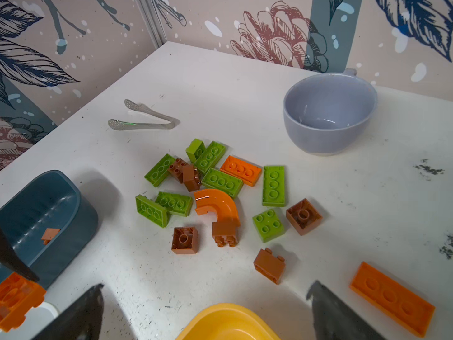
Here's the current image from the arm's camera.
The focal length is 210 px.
**Question:** In a 1x2 grid whose cells are indexed by increasing x, which cell contains the grey-lavender cup near x=328, y=111, column 0 or column 1?
**Answer:** column 1

**Question:** With pixel columns counted from the left edge, is the grey-lavender cup near x=328, y=111's column minus the centre column positive or negative?
**Answer:** positive

